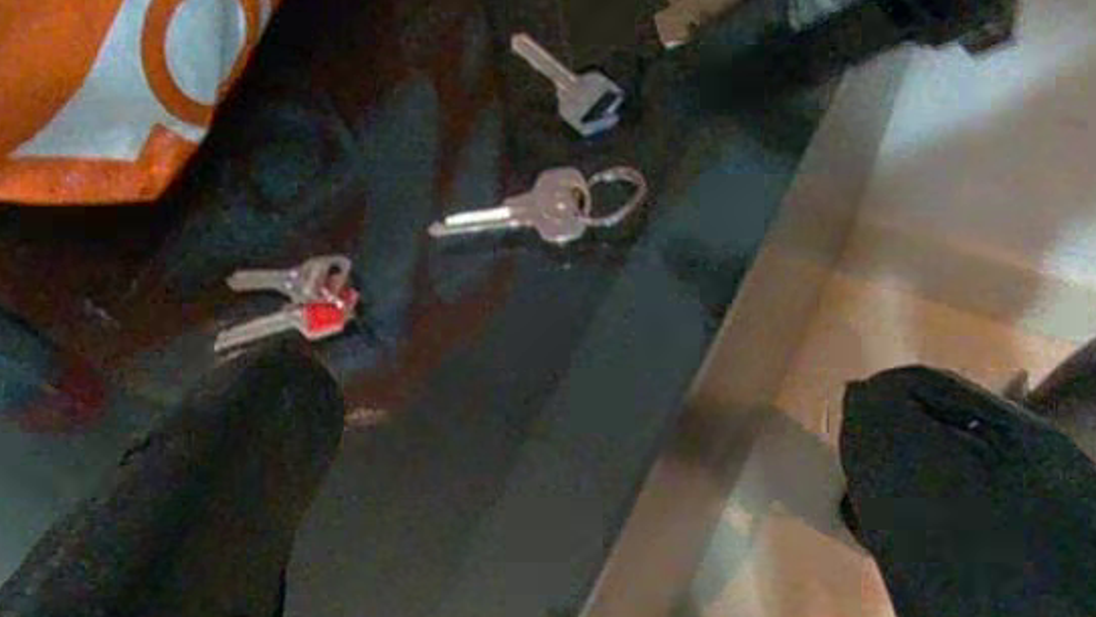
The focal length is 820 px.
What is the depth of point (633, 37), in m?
0.294
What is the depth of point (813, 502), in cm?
75.8
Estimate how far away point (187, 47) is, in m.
0.288
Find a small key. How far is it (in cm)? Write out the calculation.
Pixel: (589, 98)
Edge pixels: (522, 33), (613, 125)
Apparent span = √((613 − 522)² + (125 − 33)²) = 129 px
Physical span ≈ 4.6 cm
Depth = focal length × physical span / apparent span = 820 × 4.6 / 129 = 29.2 cm
